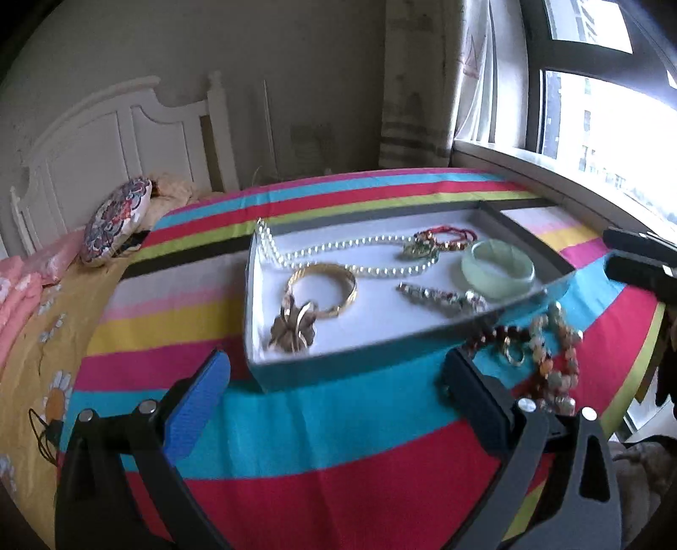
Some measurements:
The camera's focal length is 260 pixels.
Which sits further from the lens, point [507, 325] or point [197, 263]? Use a full sentence.
Between point [197, 263] and point [507, 325], the more distant from the lens is point [197, 263].
For point [312, 154] and point [425, 202], which is farther from the camera? Use a full sentence.
Comparing point [425, 202] and point [312, 154], the more distant object is point [312, 154].
Estimate the camera's range to point [521, 381]. Use a full sentence.
Relative to the camera, point [521, 381] sits at a depth of 0.134 metres.
